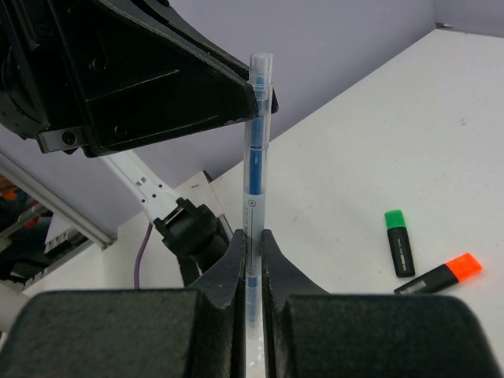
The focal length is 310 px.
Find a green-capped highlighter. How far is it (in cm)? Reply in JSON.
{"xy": [401, 240], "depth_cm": 43.5}
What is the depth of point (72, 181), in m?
0.69
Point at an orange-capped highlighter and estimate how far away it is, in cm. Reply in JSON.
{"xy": [439, 276], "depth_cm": 38.3}
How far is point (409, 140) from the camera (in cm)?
57.3
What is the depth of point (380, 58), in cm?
81.6
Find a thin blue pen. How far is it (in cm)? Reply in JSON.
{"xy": [253, 149], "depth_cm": 11.9}
